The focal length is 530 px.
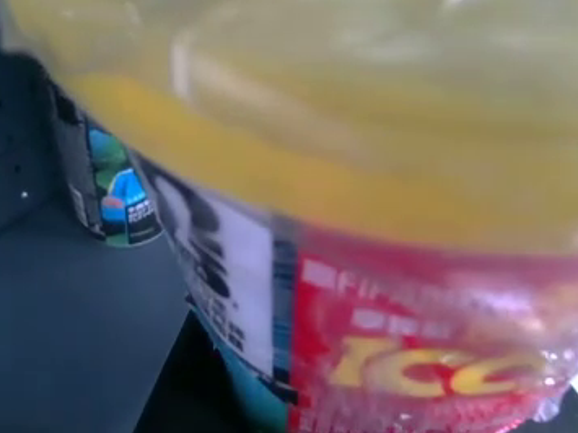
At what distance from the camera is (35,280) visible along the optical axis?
1.103 ft

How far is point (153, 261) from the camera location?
0.366m

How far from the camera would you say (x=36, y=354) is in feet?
0.993

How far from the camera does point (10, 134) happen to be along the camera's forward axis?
328 millimetres

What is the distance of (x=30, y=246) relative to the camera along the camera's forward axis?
1.160ft

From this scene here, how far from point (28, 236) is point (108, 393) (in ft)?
0.422

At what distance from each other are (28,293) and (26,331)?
27 millimetres

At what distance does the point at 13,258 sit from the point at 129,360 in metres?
0.107

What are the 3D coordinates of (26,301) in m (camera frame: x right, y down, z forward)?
(-0.159, 0.052, 0.325)

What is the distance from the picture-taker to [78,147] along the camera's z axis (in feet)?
1.032

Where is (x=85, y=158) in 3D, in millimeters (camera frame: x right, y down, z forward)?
(-121, -34, 320)

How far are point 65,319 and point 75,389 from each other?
0.156 feet

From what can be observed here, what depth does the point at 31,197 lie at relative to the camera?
36.9cm

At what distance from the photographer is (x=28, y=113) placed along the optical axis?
1.092 ft

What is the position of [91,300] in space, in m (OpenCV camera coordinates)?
(-0.123, 0.053, 0.335)

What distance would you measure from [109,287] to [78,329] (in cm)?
3.5

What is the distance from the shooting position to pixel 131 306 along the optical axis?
33.8cm

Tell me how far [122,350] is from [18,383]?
0.057m
